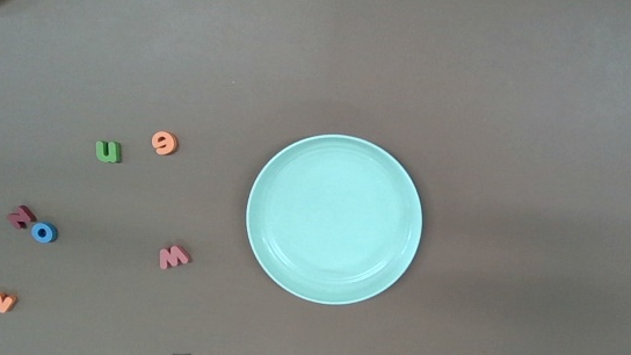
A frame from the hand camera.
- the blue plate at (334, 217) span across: 7.8 inches
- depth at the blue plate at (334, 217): 20.8 inches
